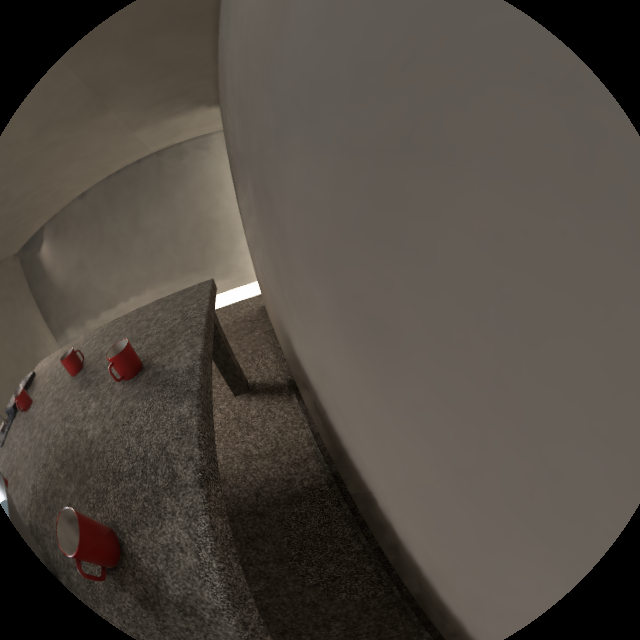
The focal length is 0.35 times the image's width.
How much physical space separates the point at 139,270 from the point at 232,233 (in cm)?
152.2

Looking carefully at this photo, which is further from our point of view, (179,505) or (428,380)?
(179,505)

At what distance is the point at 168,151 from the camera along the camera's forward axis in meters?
1.835

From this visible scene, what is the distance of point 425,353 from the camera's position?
0.345ft

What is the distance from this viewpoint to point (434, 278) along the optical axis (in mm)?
84

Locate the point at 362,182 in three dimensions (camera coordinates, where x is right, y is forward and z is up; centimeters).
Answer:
(2.3, 10.4, 7.5)

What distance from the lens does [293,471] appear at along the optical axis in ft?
3.223

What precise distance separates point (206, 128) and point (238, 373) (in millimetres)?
2866

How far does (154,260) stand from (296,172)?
333.8 centimetres

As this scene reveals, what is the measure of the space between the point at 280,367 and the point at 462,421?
5.454ft

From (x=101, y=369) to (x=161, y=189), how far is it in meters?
2.725

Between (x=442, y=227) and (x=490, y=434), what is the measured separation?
9.0 centimetres

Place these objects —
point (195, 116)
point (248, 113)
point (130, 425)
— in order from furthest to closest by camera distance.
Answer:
point (195, 116)
point (130, 425)
point (248, 113)

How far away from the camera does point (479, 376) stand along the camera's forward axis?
7.2cm

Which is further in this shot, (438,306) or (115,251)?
(115,251)

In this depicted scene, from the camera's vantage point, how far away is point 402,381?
0.136 metres

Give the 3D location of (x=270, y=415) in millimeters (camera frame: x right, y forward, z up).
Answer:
(-317, 1311, -612)

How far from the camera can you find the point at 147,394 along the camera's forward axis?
1.530ft

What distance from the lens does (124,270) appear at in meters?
2.310

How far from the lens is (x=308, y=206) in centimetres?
19.1

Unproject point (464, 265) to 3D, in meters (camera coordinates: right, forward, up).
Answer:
(0.052, 0.066, 0.020)

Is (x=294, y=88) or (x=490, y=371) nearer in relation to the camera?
(x=490, y=371)

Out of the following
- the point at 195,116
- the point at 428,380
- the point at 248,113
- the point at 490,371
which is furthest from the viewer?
the point at 195,116
